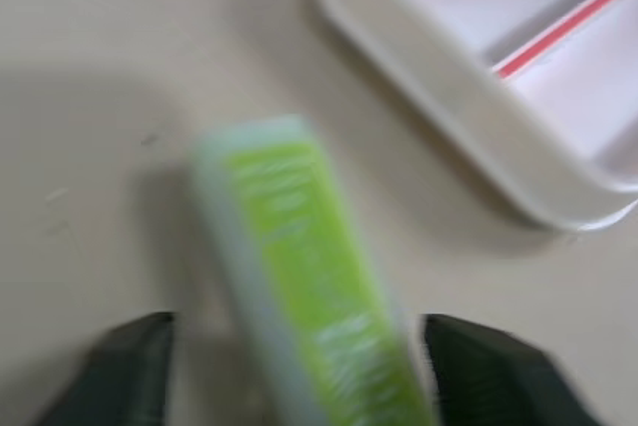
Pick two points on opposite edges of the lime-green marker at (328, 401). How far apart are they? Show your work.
True size ~ 2.3 cm
Edge pixels: (280, 419), (414, 371)
Size in pixels = sqrt((414 - 280)**2 + (419 - 371)**2) = 142 px
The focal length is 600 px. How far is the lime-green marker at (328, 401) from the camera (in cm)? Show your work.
Distance = focal length * true size / size in pixels = 600 * 2.3 / 142 = 9.7 cm
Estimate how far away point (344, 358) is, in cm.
9.4
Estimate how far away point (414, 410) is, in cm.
9.3
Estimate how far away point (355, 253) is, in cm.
10.3
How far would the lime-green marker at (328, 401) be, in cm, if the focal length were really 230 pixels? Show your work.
Distance = focal length * true size / size in pixels = 230 * 2.3 / 142 = 3.7 cm
